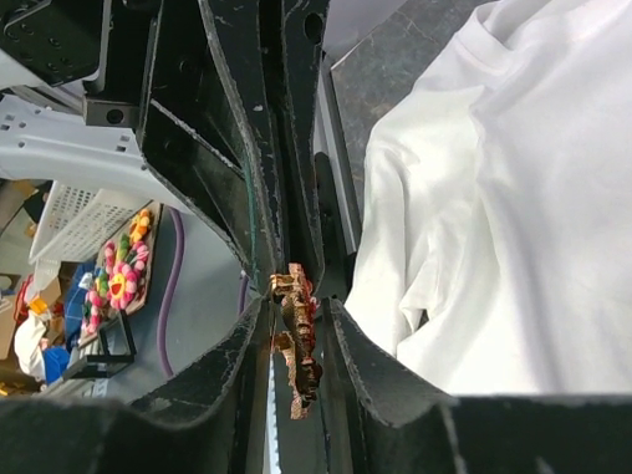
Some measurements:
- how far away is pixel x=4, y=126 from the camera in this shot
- Around 40.7 cm
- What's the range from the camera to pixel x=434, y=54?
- Around 49.2 cm
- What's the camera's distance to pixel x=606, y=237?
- Around 30.3 cm
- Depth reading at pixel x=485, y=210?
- Around 34.6 cm
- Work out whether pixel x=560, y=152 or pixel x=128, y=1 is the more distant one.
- Pixel x=560, y=152
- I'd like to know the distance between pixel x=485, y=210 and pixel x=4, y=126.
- Around 39.9 cm
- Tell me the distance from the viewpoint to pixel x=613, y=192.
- Around 31.2 cm
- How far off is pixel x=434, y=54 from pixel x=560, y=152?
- Around 19.7 cm
